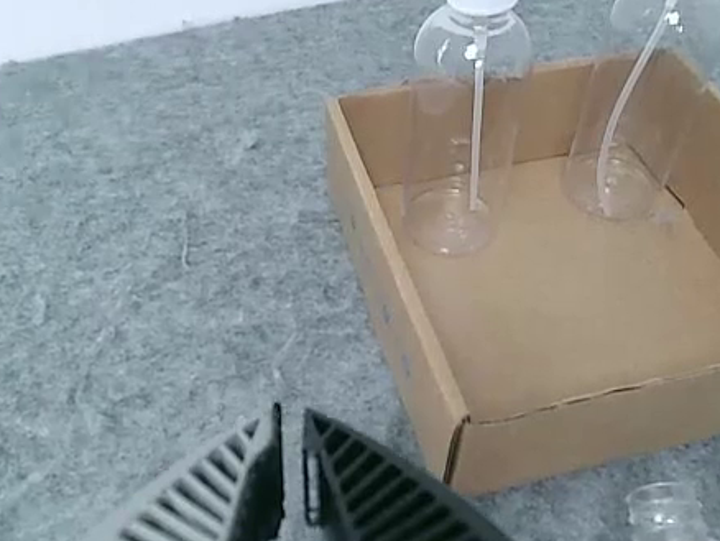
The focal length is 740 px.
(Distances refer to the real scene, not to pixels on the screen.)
Could you work out the distance between the spot at pixel 55,122 and the spot at pixel 587,157?
Around 26.4 cm

How much extra depth does the spot at pixel 132,203 have over the spot at pixel 602,472?
Around 9.4 cm

How far away from the viewer does the spot at pixel 212,293 sit?
Around 30.7 cm

